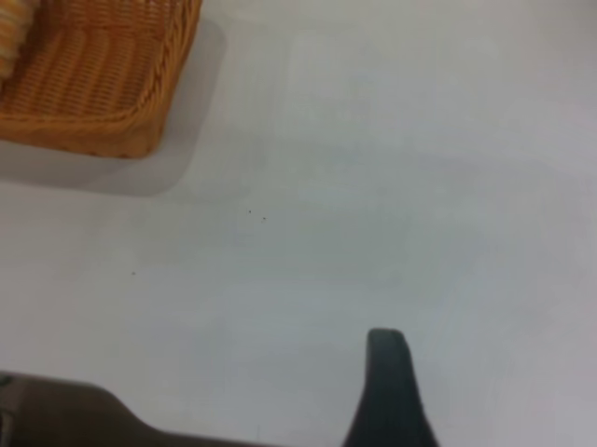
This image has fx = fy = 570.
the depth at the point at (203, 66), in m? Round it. 0.54
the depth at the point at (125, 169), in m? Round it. 0.48
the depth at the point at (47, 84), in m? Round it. 0.50
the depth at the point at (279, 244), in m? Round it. 0.46
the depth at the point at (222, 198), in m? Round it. 0.47
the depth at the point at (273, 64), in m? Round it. 0.54
